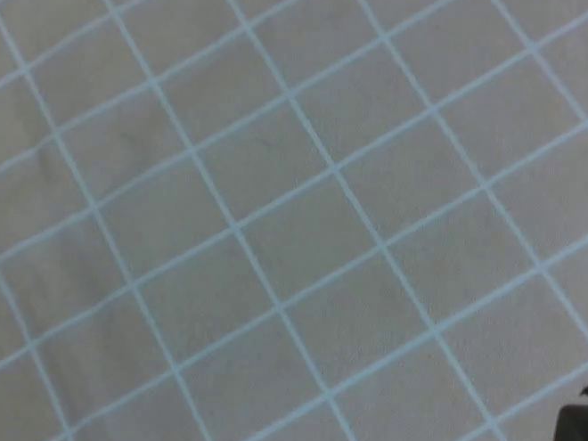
How far is the surface at (217, 71) from the surface at (11, 265)?
[a] 12 centimetres
[b] 93 centimetres
[c] 47 centimetres
[d] 24 centimetres
a
Depth reading at the surface at (8, 240)?
[a] 12 centimetres
[b] 57 centimetres
[c] 21 centimetres
[d] 34 centimetres
d
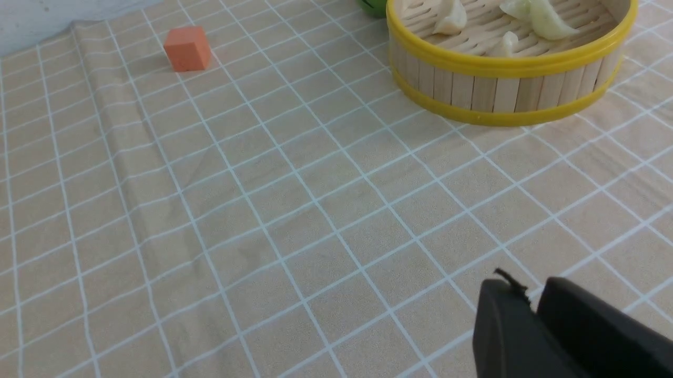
How far is the surface at (287, 212) from the surface at (222, 60)?
[a] 6 centimetres
[b] 12 centimetres
[c] 25 centimetres
c
Depth reading at the surface at (222, 60)?
[a] 38 centimetres
[b] 26 centimetres
[c] 54 centimetres
c
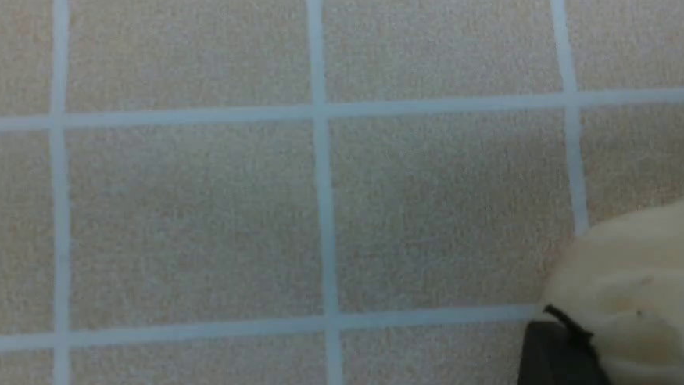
How far is the surface at (271, 83) from the surface at (168, 296)?
[a] 8 centimetres
[b] 3 centimetres
[c] 5 centimetres
[d] 13 centimetres
c
Depth reading at the surface at (502, 356)?
[a] 13 centimetres
[b] 19 centimetres
[c] 42 centimetres
[d] 28 centimetres
a
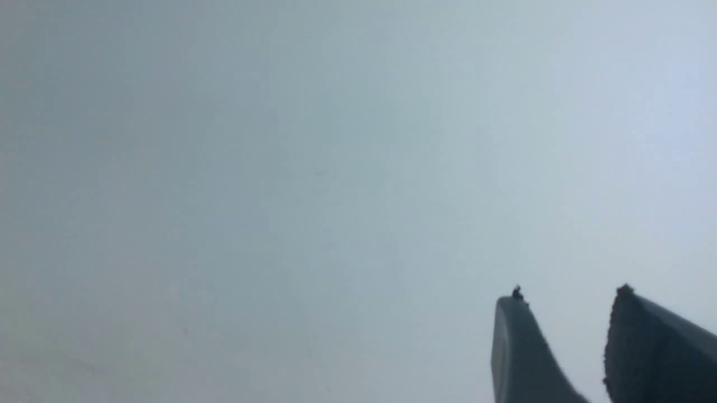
How far is the surface at (291, 334) from the surface at (96, 276)?
[a] 146 centimetres
[b] 31 centimetres
[c] 68 centimetres
[d] 15 centimetres
b
Depth reading at the surface at (291, 334)?
[a] 110 centimetres
[b] 77 centimetres
b
